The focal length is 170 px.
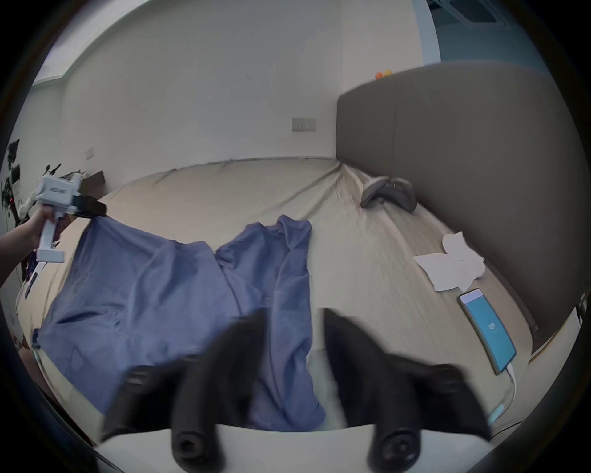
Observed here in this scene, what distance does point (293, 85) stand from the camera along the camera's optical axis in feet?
3.06

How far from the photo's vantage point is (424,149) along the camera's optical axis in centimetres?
39.4

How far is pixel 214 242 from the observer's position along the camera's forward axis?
337 millimetres

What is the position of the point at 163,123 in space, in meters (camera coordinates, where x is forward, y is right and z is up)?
(0.906, -1.023, 0.878)

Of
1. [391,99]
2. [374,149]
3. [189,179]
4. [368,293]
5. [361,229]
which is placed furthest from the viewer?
[189,179]

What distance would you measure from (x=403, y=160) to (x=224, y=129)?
3.823 feet

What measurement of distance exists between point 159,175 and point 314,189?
123.6 centimetres

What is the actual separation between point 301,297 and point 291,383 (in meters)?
0.11

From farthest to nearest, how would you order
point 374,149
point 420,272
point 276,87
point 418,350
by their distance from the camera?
point 276,87 → point 374,149 → point 420,272 → point 418,350

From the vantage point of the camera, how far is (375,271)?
262mm

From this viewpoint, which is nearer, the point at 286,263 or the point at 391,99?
the point at 286,263

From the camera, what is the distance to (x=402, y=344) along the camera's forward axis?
0.523ft

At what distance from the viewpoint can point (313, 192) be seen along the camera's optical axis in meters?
0.56

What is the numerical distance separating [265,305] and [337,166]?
2.927 ft

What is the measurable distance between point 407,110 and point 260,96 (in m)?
1.00

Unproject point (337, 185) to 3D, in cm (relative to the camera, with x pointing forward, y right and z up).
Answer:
(62.1, 15.5, 19.0)

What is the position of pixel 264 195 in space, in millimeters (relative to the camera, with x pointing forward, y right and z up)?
(548, -100, 135)

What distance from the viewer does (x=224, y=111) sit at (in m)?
0.97

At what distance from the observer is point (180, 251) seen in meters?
0.28

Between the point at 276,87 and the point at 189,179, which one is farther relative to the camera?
the point at 276,87

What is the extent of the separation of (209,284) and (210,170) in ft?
3.10

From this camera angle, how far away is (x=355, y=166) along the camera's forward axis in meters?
0.92

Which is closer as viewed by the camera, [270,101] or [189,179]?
[189,179]
